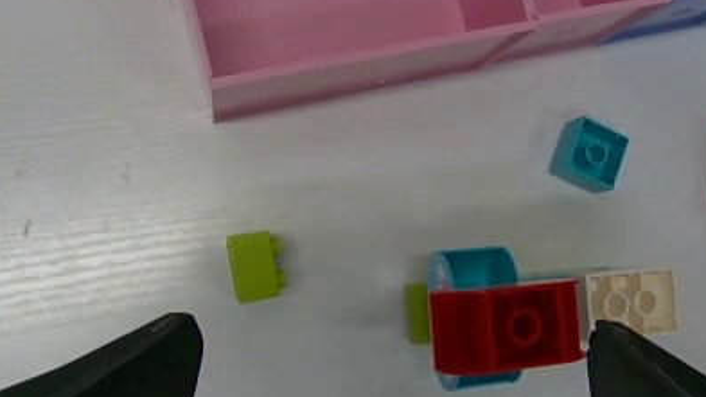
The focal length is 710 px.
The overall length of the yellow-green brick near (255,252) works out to 31mm.
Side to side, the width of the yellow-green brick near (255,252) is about 20mm.
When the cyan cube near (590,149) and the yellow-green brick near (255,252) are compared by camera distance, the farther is the cyan cube.
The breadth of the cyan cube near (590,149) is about 37mm.
